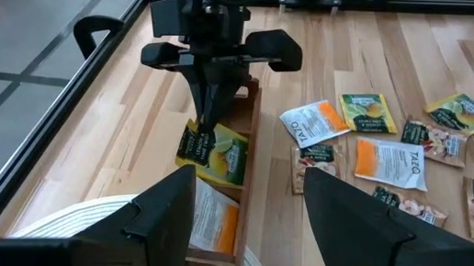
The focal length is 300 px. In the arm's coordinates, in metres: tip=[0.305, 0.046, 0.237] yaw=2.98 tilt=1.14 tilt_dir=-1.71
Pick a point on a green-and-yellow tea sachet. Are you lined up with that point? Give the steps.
Green-and-yellow tea sachet: at (216, 153)
Where the gripper would land if it went straight down: below the picture
Gap right in the picture: about -0.036 m
Gap up in the picture: about 0.158 m
Picture right, in the arm's axes = (cos(yaw), sin(yaw)) = (cos(2.98), sin(2.98)) = (-0.987, 0.161)
Picture up, in the arm's axes = (-sin(yaw), cos(yaw)) = (-0.161, -0.987)
Move = gap right * picture right + gap up * picture up = -0.036 * (-0.987, 0.161) + 0.158 * (-0.161, -0.987) = (0.010, -0.162) m
Goal = tip + move = (0.305, 0.046) + (0.010, -0.162) = (0.315, -0.116) m
Length of the move = sqrt(0.010^2 + (-0.162)^2) = 0.162 m
Lined up (within 0.02 m)? 0.162 >= 0.02, so no
